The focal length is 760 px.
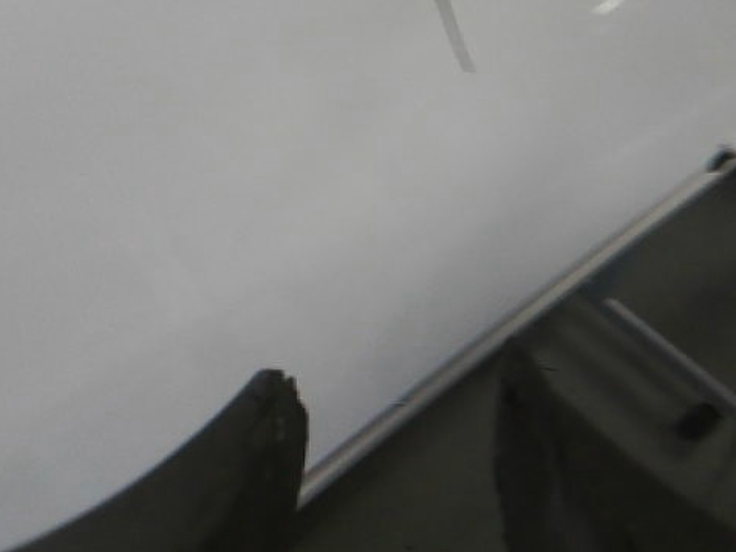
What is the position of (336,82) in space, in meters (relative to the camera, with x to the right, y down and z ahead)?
(-0.017, -0.103, 0.404)

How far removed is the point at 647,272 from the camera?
1496 millimetres

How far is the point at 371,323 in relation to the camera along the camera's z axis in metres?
0.46

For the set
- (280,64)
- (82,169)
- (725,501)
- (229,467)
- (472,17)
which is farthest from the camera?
(725,501)

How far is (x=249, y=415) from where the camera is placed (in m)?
0.11

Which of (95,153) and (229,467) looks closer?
(229,467)

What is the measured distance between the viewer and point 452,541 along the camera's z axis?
1.15 metres

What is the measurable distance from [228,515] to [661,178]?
567 mm

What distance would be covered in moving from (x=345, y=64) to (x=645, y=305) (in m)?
1.19

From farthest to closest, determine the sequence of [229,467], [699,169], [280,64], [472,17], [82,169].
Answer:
[699,169] → [472,17] → [280,64] → [82,169] → [229,467]

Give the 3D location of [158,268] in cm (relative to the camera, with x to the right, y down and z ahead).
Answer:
(-10.1, -0.4, 37.3)

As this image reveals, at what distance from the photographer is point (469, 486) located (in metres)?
1.20

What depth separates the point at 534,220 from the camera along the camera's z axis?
1.685ft

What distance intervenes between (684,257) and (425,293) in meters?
1.21

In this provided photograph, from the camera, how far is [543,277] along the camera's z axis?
53.4 cm

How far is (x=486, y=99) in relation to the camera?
0.46m

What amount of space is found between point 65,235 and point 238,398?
260 mm

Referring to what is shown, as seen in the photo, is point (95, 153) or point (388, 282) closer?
point (95, 153)

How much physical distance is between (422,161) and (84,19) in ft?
0.65

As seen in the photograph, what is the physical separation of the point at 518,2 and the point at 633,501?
1.415ft

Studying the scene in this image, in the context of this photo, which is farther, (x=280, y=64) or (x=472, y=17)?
(x=472, y=17)

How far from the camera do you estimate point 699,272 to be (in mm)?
1502

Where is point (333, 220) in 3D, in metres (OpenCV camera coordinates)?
(-0.019, -0.031, 0.422)
